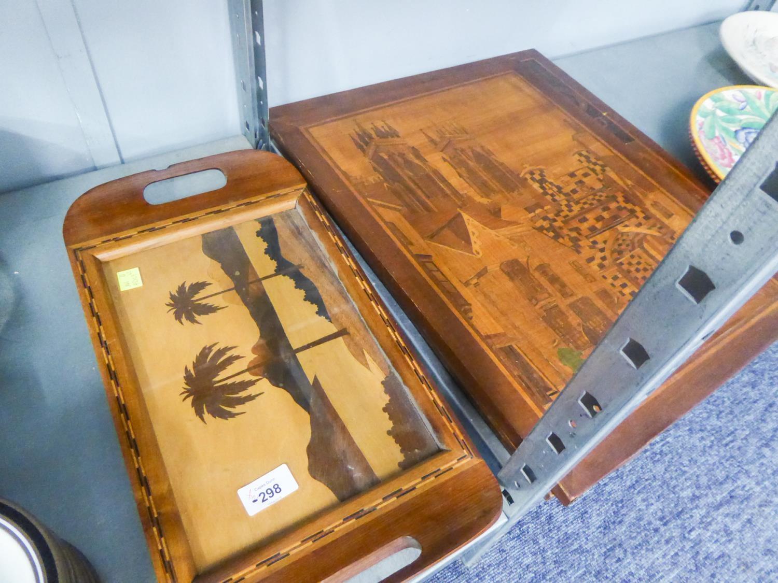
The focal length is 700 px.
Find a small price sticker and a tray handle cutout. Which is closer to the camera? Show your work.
Small price sticker: at (267, 489), depth ~ 49.2 cm
Tray handle cutout: at (183, 186), depth ~ 69.6 cm
Compare the depths: 49.2 < 69.6
Closer: small price sticker
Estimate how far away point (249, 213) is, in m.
0.642
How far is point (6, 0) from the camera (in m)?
0.573
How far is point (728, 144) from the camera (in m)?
0.753
